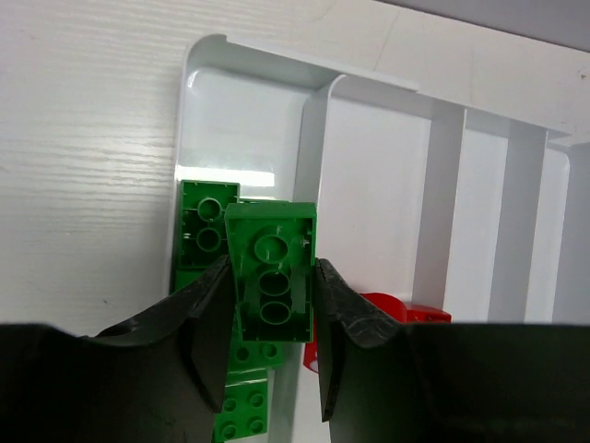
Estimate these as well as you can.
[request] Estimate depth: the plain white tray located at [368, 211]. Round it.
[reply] 25 cm from the camera.
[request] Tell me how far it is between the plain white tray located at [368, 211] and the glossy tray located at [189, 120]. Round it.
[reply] Around 13 cm, point to point.
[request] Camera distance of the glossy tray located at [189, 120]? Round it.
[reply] 21 cm from the camera.
